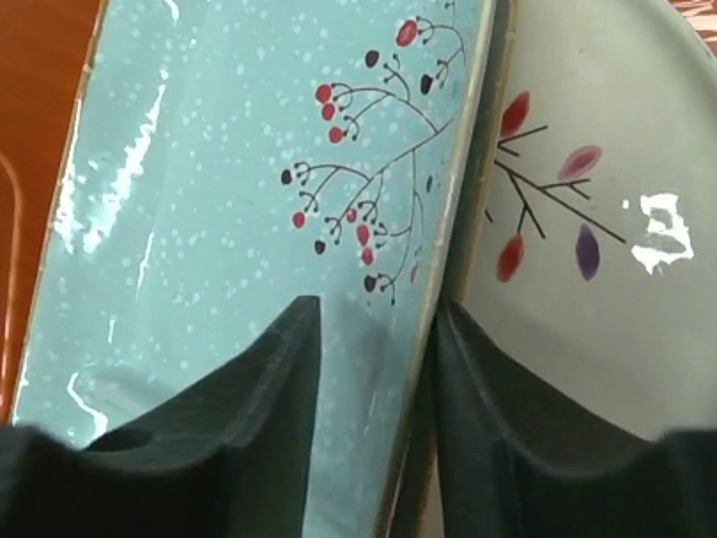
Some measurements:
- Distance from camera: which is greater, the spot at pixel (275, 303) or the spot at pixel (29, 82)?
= spot at pixel (29, 82)
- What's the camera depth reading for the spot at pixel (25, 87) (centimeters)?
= 28.7
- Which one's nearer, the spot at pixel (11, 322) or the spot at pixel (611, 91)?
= spot at pixel (611, 91)
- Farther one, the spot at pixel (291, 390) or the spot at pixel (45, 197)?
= spot at pixel (45, 197)
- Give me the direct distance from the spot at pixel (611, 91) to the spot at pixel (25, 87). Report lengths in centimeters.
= 23.3
